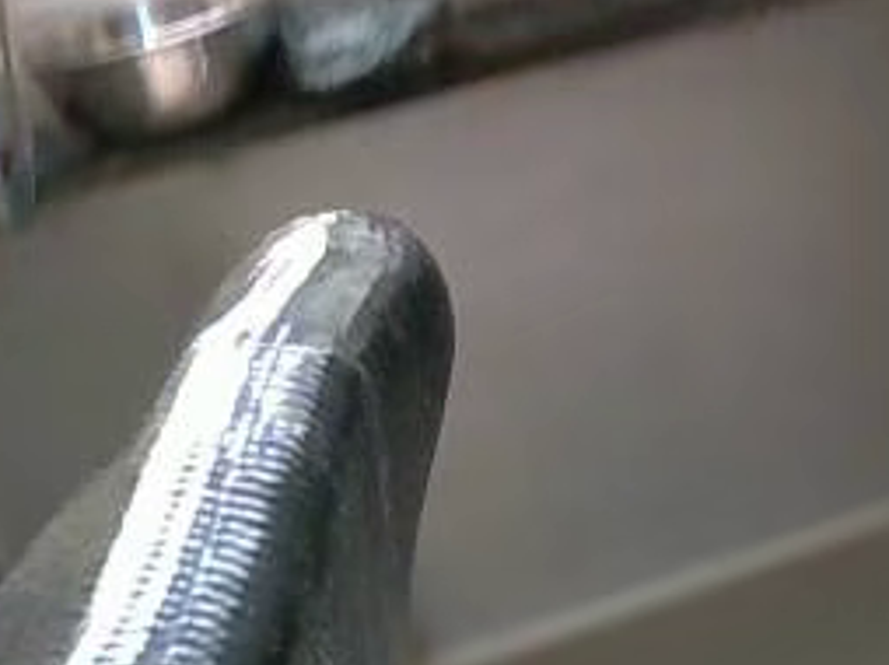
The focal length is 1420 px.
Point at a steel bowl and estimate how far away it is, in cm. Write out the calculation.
Pixel: (148, 64)
Endpoints: (58, 97), (274, 25)
Span in pixels = √((274 - 58)² + (97 - 25)²) = 228 px
True span ≈ 7.4 cm
Distance = focal length × true span / span in pixels = 1420 × 7.4 / 228 = 46.1 cm
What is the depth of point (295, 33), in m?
0.484
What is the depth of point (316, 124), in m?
0.469
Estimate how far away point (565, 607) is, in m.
0.570
